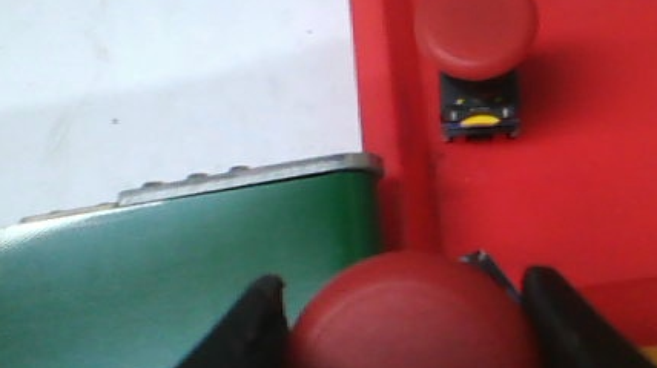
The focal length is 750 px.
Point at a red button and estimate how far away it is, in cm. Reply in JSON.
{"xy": [476, 16], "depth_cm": 23.5}
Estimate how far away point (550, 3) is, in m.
0.318
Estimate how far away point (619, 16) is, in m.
0.313
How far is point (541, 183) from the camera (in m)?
0.291
